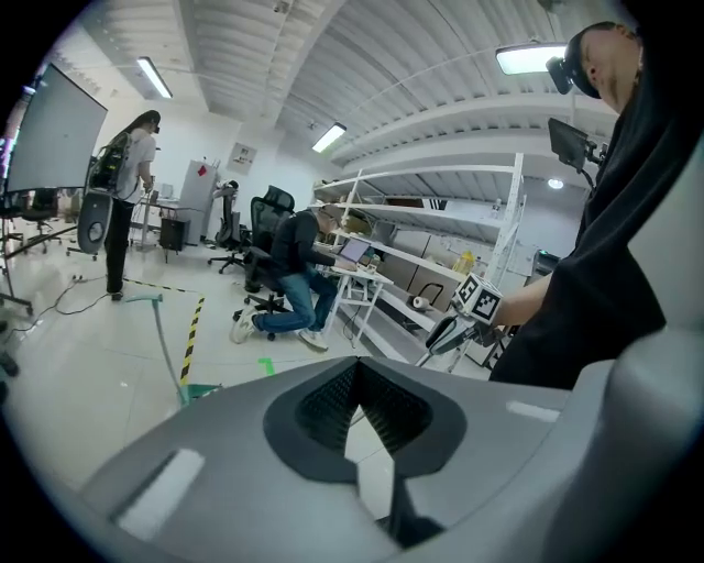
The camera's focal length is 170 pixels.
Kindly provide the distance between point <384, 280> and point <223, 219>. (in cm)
~231 cm.

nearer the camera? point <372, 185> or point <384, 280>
Point <384, 280>.

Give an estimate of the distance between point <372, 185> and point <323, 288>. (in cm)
~184 cm.

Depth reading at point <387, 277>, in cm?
~370 cm.

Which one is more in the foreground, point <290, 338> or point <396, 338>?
Point <290, 338>.

